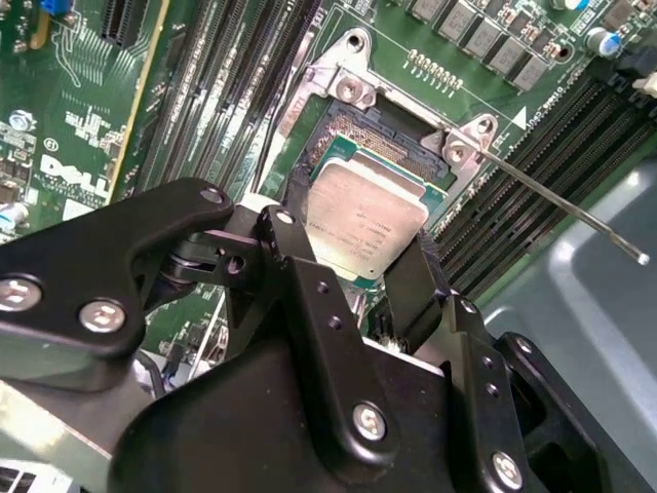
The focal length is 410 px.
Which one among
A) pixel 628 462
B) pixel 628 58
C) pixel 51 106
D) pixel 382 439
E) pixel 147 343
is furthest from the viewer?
pixel 147 343

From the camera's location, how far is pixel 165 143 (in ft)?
0.495

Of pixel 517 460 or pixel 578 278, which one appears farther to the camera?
pixel 578 278

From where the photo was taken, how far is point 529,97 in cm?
14.2

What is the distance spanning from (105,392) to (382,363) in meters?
0.053

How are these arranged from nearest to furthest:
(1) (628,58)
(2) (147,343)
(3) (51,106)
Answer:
(1) (628,58), (3) (51,106), (2) (147,343)

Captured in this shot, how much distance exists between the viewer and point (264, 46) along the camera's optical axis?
13.2cm

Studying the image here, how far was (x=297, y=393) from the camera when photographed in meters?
0.069

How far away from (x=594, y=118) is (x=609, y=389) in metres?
0.094

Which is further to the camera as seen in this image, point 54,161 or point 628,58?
point 54,161

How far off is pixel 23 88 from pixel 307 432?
15.5cm

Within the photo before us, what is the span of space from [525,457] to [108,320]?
0.075 meters

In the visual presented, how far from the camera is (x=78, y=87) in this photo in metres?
0.141

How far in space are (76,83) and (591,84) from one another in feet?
0.582

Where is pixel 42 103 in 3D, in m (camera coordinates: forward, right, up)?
(0.145, -0.102, 0.051)

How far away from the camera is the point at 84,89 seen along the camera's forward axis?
5.59 inches

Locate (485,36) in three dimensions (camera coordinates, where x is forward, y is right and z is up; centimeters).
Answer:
(12.5, 4.9, 6.5)

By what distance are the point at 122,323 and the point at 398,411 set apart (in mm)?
52

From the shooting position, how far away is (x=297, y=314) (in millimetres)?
80

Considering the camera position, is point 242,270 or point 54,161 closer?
point 242,270

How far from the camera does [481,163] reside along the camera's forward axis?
15.4cm

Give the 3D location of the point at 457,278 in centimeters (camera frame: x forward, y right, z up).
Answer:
(18.9, 6.1, -1.6)

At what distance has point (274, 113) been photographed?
0.145m
